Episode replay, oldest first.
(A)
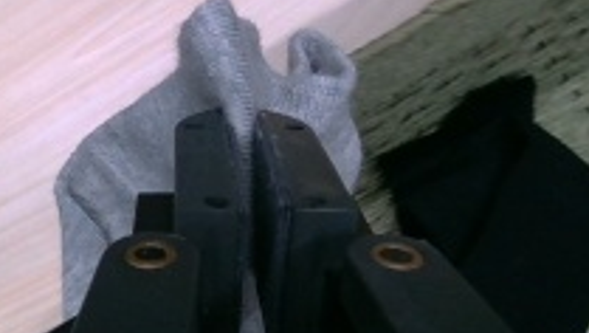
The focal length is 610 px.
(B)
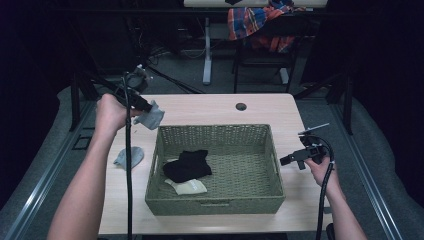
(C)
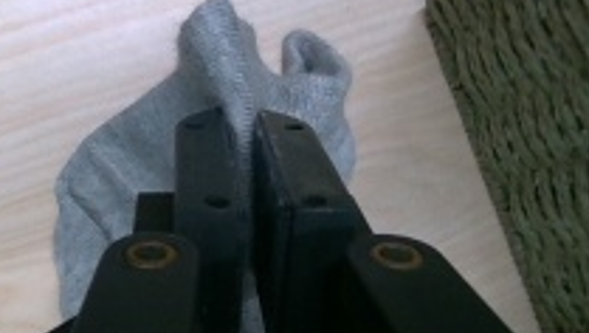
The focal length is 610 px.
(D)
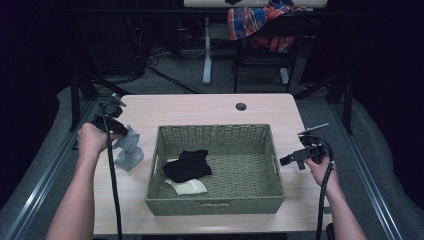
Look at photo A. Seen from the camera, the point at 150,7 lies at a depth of 14.0 inches.
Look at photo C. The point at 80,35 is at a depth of 9.4 inches.
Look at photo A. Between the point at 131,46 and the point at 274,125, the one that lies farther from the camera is the point at 131,46.
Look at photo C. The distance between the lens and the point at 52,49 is 9.3 inches.
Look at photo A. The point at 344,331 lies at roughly 3.4 inches from the camera.
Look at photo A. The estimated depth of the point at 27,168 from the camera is 13.3 inches.
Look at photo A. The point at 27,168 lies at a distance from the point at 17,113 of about 1.3 inches.
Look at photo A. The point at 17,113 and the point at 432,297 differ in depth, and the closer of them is the point at 432,297.
